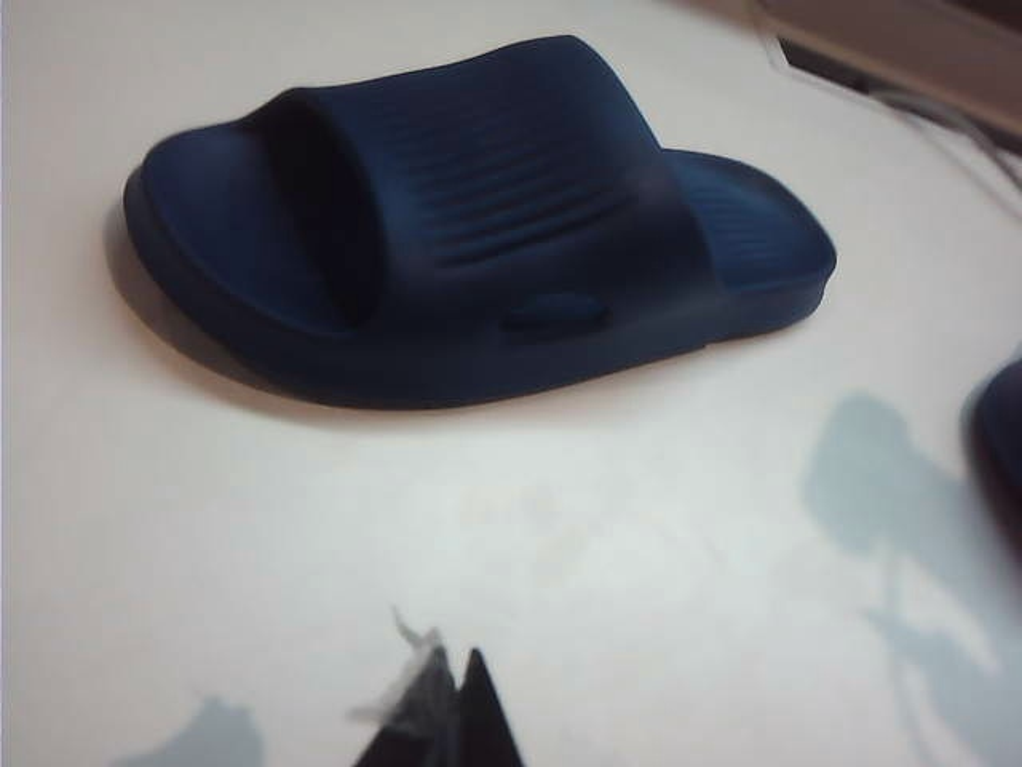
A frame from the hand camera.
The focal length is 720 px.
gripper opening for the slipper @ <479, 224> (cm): 11
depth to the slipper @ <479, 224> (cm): 20
